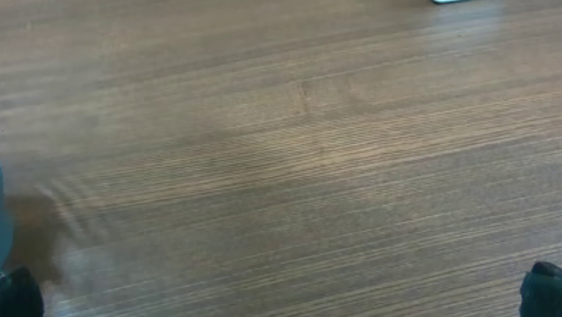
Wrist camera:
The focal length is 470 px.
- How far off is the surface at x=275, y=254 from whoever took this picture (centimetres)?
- 26.9cm
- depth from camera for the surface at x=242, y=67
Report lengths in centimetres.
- 39.7cm
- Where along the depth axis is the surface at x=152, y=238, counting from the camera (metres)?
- 0.283m
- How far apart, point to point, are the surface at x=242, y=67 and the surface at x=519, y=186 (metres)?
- 0.231m
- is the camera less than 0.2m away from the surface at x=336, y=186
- nope
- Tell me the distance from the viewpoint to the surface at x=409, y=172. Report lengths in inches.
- 12.0in
